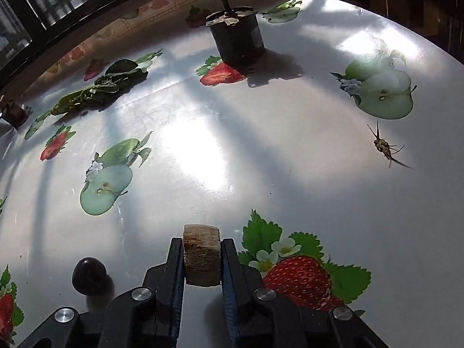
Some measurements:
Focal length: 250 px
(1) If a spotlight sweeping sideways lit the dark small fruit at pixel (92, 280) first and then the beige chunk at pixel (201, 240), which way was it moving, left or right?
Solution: right
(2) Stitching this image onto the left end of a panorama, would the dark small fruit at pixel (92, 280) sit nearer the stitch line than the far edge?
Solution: no
